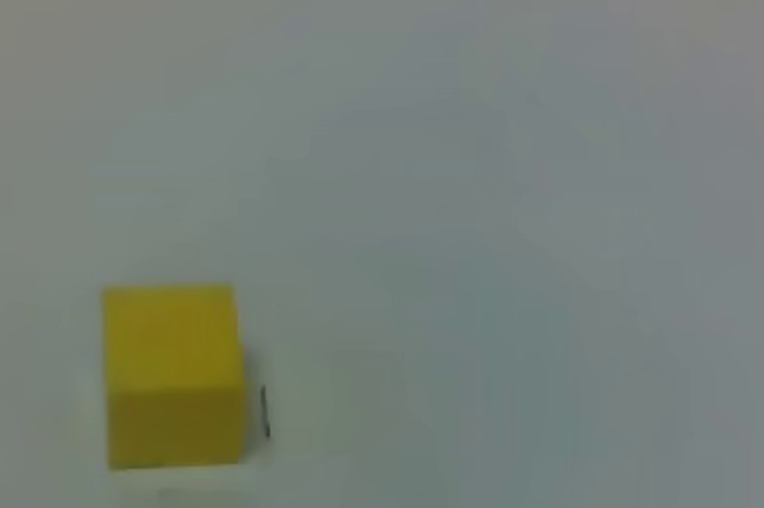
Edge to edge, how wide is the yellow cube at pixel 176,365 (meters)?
It's about 0.038 meters across.
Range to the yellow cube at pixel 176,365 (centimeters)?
The yellow cube at pixel 176,365 sits about 38.9 centimeters away.
